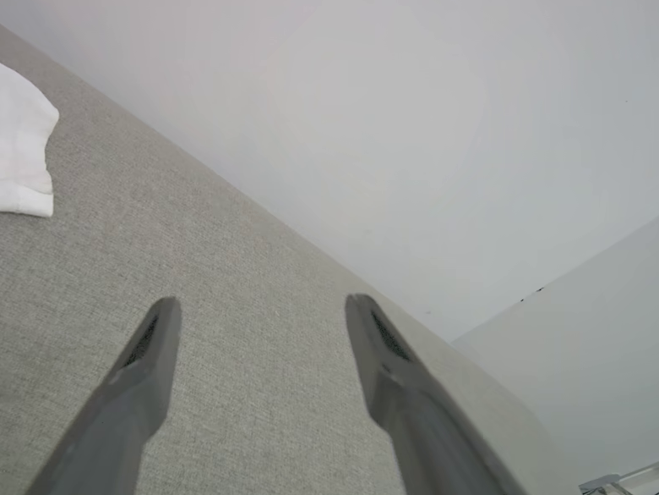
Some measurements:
Along the optical axis, the spot at pixel 244,167 is offset behind the spot at pixel 169,442 by 0.401 m.
The segment joining the spot at pixel 244,167 and the spot at pixel 83,222 has a length of 0.374 m.
distance from the spot at pixel 183,47 to the spot at pixel 46,123 is roughly 0.288 m
Measured from the camera, the spot at pixel 183,47 is 0.476 m away.
The distance from the camera to the spot at pixel 46,123 is 0.238 m.
